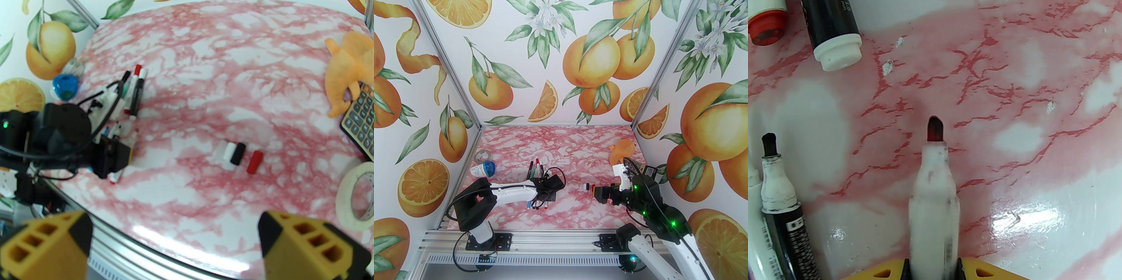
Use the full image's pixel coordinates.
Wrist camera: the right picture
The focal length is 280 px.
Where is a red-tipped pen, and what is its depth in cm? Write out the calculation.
Position in the image: (934, 203)
Edges: (909, 228), (959, 228)
Apparent size = 959 - 909 = 50 px
Real size: about 1.5 cm
Distance = focal length * real size / apparent size = 280 * 1.5 / 50 = 8.4 cm
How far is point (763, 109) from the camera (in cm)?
8.7
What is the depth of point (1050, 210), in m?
0.10
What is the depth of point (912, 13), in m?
0.09
